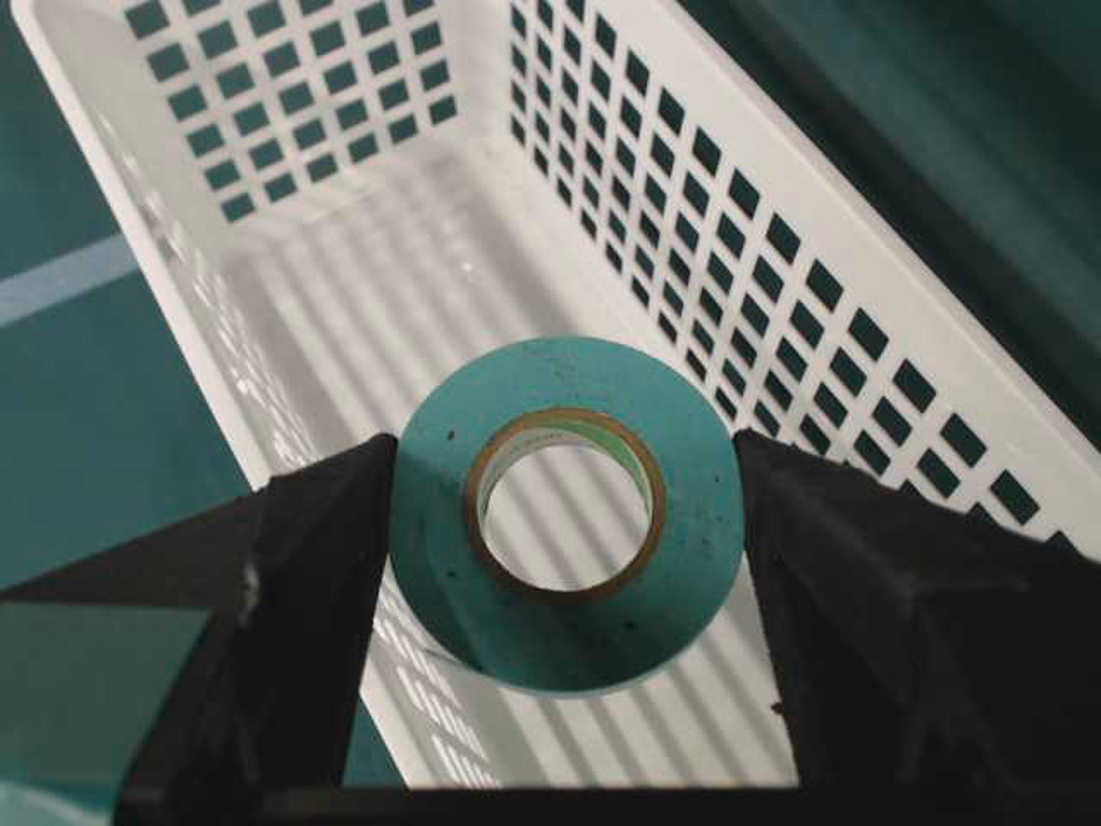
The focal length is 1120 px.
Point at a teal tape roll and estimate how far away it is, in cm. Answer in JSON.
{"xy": [597, 394], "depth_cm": 16.2}
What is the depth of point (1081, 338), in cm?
34.5
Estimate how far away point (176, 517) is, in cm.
34.8
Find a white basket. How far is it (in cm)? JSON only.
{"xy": [597, 179], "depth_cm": 33.9}
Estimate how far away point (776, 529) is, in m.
0.134
